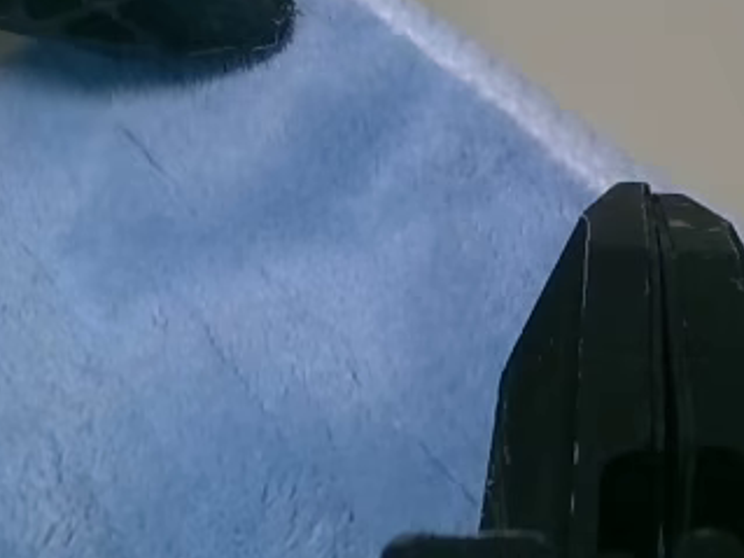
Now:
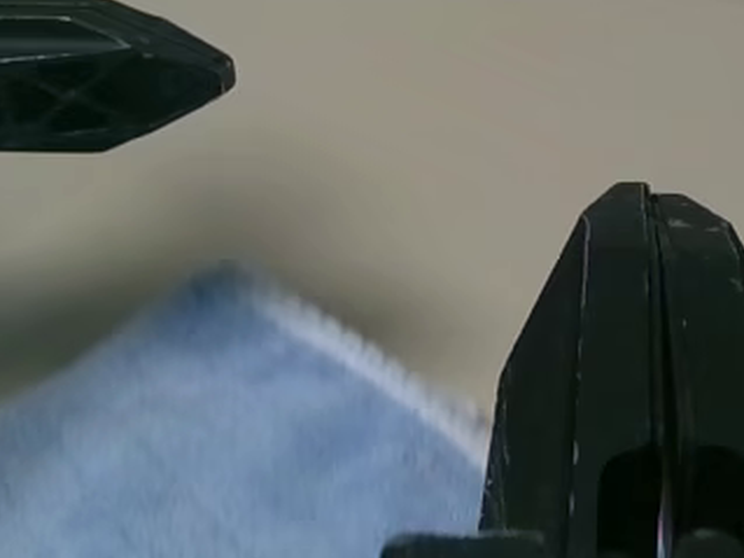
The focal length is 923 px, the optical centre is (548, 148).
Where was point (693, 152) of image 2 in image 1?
out of view
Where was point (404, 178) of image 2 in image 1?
out of view
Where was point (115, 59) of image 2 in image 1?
moved
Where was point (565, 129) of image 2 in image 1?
out of view
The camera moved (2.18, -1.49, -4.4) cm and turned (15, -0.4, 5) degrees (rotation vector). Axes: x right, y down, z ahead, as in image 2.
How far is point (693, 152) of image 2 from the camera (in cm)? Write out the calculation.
In image 1: out of view, so can't triangulate
Estimated depth ≈ 33.9 cm
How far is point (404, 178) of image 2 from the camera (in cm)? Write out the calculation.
In image 1: out of view, so can't triangulate
Estimated depth ≈ 33.2 cm
